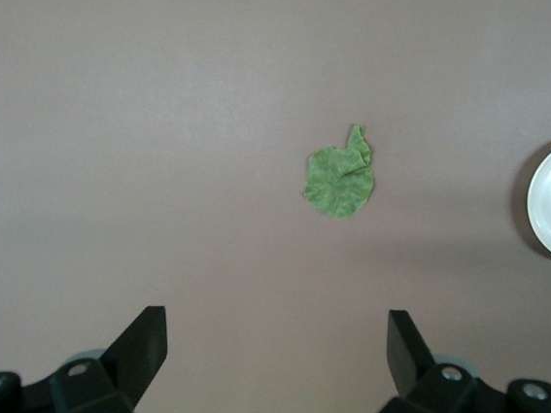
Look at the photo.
gripper tip distance to the wrinkled green lettuce:
44.3 cm
